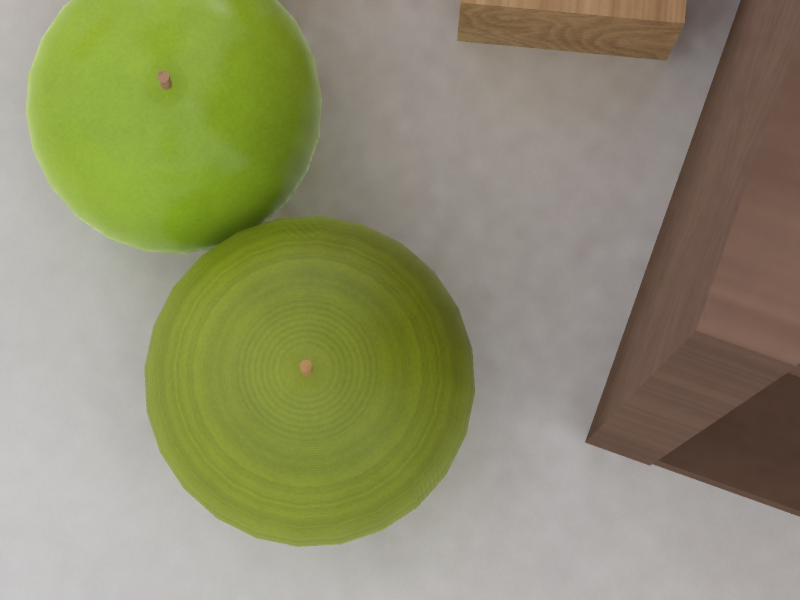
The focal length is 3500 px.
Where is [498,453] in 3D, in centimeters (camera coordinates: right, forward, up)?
(2.2, 79.6, -3.5)

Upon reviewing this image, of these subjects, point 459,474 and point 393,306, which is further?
point 459,474

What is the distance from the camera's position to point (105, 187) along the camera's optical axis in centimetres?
75.1

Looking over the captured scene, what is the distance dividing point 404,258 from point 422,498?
0.052 m

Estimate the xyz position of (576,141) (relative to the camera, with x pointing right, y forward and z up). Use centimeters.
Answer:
(4.0, 80.4, 3.6)

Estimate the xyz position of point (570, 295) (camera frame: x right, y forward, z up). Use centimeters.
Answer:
(3.9, 80.0, 0.1)

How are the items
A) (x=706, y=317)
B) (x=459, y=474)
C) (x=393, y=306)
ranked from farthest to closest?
(x=459, y=474)
(x=393, y=306)
(x=706, y=317)

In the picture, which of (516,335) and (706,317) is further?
(516,335)

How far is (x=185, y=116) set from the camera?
2.440 feet

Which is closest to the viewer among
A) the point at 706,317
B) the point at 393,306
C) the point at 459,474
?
the point at 706,317

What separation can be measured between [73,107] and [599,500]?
15.1 centimetres

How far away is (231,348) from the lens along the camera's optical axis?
73.5 cm

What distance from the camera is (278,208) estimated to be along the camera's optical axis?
0.772 m

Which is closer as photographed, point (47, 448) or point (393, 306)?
point (393, 306)

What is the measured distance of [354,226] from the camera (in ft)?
2.484

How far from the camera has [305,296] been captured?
0.735m

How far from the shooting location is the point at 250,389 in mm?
733

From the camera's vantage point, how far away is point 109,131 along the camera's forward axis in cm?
74.6

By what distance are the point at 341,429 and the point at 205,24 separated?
0.092 meters

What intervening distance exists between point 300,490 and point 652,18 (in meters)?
0.128

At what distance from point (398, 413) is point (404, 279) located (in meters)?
0.030

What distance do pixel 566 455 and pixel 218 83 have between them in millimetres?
123

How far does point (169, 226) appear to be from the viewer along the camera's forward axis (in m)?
0.756
